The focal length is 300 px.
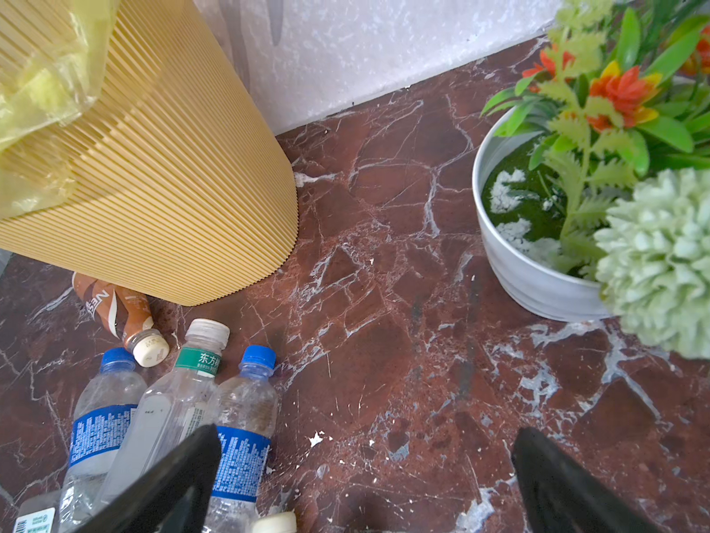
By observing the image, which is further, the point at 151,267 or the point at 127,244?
the point at 151,267

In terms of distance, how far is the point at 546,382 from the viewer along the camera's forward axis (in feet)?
0.724

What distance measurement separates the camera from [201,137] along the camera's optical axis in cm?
23.5

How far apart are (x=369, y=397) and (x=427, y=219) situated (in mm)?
174

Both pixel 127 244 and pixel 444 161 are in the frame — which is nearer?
pixel 127 244

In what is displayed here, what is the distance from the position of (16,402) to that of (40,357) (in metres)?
0.059

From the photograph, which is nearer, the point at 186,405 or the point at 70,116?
the point at 70,116

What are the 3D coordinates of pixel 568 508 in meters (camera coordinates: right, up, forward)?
(0.050, -0.053, 0.068)

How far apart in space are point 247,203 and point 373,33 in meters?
0.282

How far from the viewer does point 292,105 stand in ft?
1.523

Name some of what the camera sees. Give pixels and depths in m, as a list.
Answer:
- white flowerpot [523,276]: 0.164 m

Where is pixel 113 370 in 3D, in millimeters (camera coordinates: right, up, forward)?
(-269, -108, 340)

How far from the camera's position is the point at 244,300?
1.183 ft

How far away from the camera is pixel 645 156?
10.8 cm

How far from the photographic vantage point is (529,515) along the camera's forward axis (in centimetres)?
8.4

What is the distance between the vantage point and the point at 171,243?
0.892 feet

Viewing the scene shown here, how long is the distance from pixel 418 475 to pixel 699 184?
0.745 ft

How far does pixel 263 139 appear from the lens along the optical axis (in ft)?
1.130
